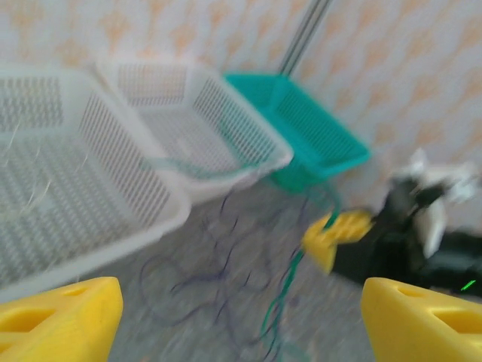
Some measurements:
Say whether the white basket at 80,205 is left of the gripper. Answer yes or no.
Yes.

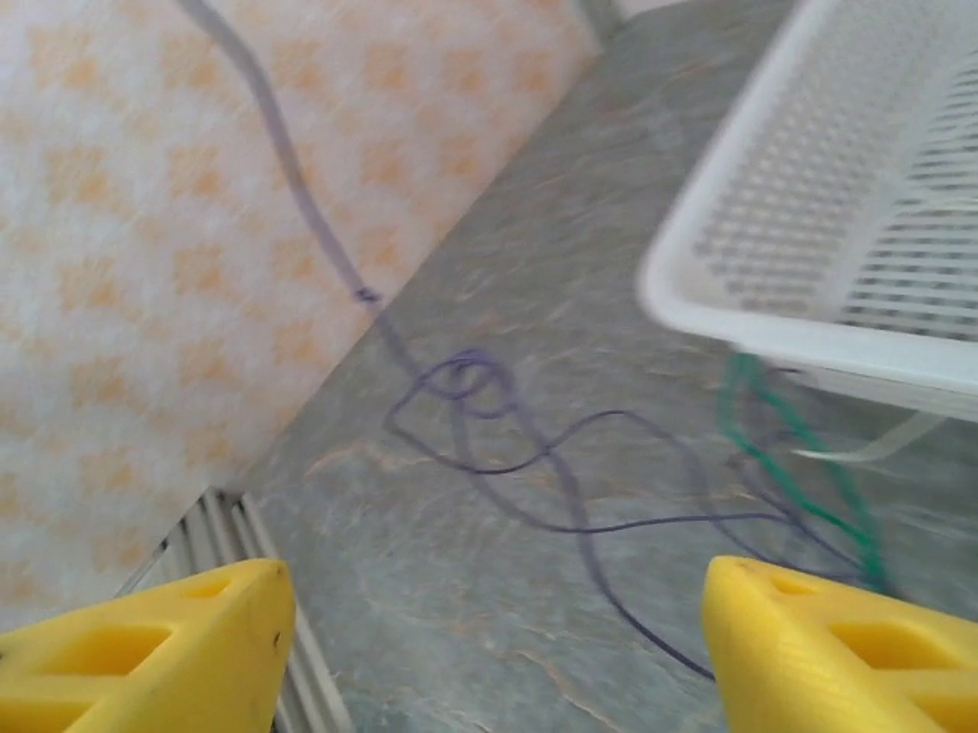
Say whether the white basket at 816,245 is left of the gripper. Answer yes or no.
No.

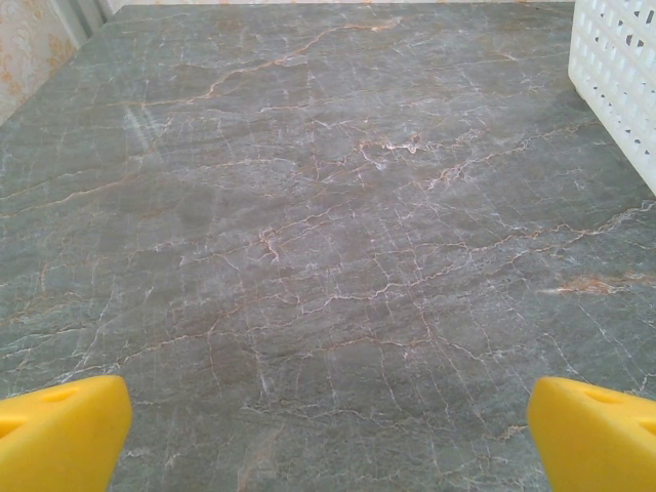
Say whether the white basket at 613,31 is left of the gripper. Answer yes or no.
No.

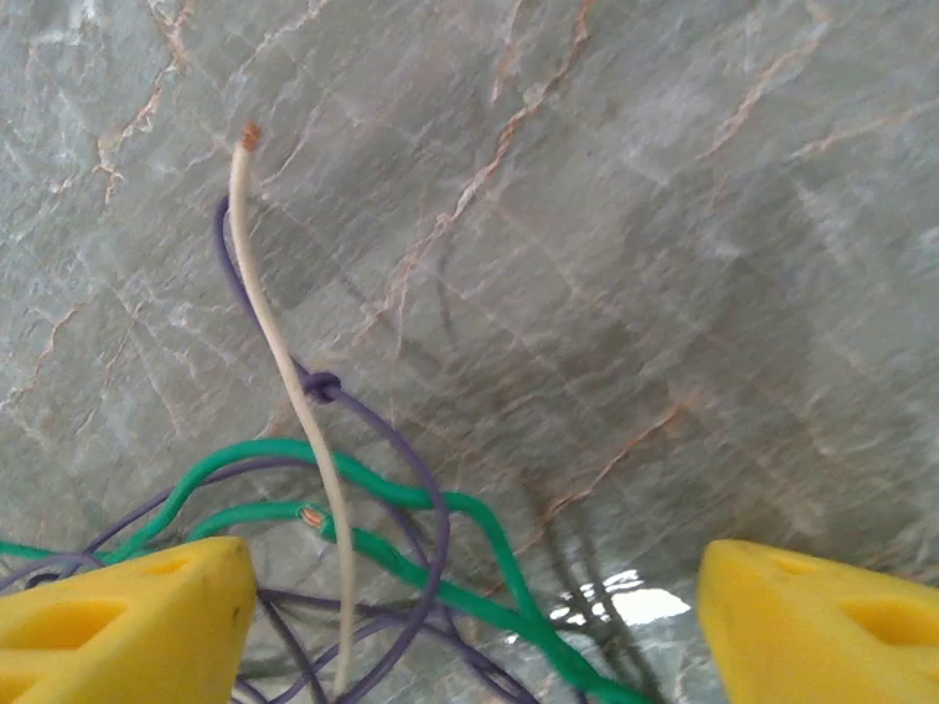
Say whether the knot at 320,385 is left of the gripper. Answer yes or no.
Yes.

